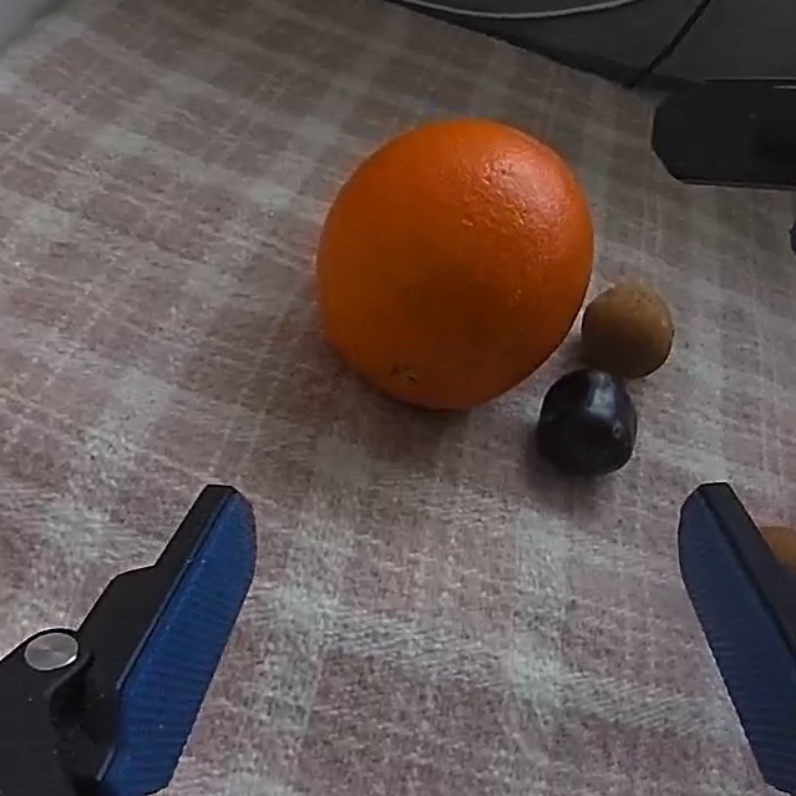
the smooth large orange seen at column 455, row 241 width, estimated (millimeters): 61
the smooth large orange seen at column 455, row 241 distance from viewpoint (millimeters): 158
